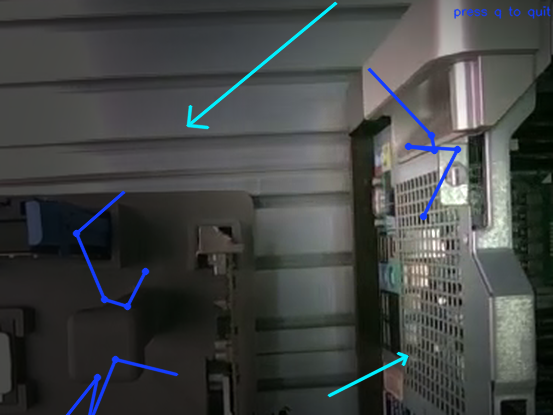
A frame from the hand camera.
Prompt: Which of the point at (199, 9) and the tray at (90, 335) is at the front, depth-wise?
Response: tray at (90, 335)

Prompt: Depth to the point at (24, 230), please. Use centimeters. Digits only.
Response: 21.5

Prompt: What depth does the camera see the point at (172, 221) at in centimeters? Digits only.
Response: 36.9

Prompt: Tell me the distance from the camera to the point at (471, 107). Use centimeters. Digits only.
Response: 22.7

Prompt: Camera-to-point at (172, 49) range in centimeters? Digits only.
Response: 38.0

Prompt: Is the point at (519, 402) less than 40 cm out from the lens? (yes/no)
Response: yes

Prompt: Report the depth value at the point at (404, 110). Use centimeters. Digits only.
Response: 32.1

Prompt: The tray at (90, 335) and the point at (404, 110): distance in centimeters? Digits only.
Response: 20.0

